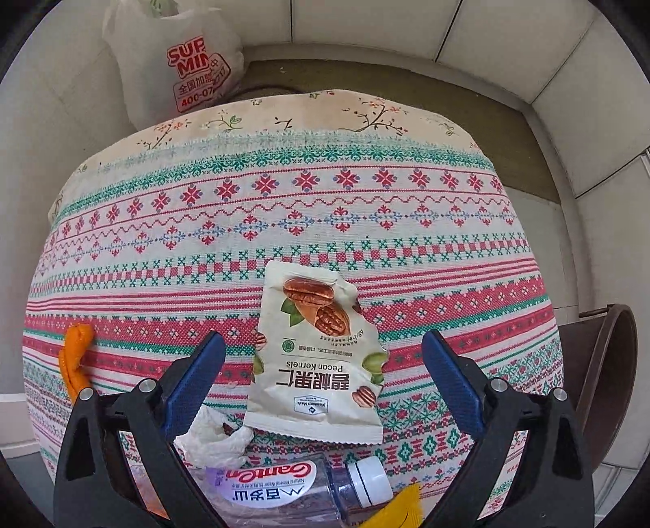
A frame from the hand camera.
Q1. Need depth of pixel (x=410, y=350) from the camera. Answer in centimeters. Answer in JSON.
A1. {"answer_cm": 14.3}

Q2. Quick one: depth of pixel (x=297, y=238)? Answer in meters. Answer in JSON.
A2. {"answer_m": 0.155}

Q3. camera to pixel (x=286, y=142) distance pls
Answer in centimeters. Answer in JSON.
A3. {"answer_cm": 17.2}

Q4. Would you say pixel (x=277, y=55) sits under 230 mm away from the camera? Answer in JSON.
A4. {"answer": false}

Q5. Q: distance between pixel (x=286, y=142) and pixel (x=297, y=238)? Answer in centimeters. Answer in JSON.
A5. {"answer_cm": 7.9}

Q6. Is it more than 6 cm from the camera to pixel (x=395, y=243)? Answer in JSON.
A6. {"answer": true}

